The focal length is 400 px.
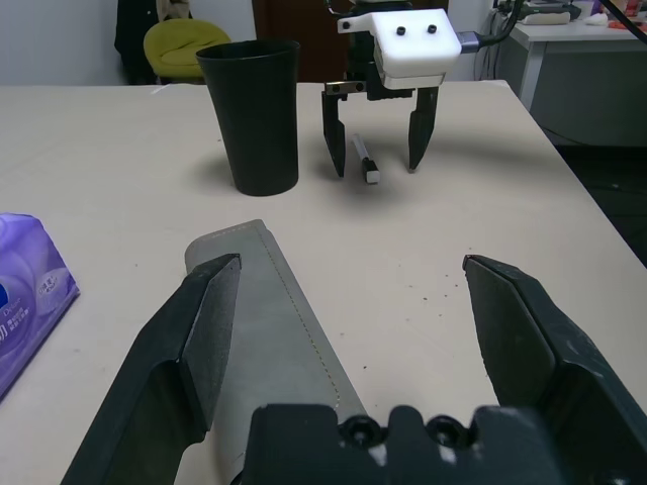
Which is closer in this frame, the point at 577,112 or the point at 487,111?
the point at 487,111

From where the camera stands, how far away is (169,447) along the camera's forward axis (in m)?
0.079

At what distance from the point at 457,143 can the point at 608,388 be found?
400 mm

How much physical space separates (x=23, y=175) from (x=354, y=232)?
0.380 m

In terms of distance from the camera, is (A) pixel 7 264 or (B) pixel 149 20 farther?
(B) pixel 149 20

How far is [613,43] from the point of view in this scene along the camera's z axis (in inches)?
46.87

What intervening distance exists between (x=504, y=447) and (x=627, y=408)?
26mm

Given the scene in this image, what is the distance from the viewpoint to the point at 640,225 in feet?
5.001

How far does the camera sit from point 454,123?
481 millimetres

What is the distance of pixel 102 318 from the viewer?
0.797ft

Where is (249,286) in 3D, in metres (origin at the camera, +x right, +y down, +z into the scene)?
(-0.040, 0.023, 0.215)

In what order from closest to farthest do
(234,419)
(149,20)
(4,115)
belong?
(234,419) → (4,115) → (149,20)

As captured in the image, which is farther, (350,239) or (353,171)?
(353,171)

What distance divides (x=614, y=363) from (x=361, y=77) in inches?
10.45

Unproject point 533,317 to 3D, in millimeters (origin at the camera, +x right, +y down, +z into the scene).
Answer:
(46, 16, 86)

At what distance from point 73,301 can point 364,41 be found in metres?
0.279

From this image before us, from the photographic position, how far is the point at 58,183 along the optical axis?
410 mm

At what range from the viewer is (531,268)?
0.257m

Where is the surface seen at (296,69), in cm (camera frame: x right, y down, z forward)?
(-2.2, -14.2, 32.2)

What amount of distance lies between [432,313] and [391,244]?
73 millimetres

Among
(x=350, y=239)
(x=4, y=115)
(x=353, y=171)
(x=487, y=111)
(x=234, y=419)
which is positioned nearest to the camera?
(x=234, y=419)

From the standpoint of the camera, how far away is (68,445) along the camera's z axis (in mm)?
179

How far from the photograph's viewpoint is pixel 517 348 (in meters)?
0.091
